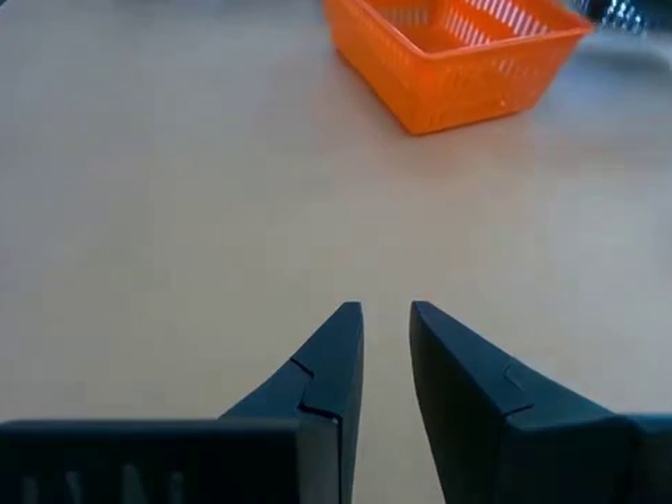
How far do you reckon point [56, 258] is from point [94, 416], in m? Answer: 0.082 m
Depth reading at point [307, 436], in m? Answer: 0.036 m
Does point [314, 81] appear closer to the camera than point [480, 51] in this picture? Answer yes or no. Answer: no
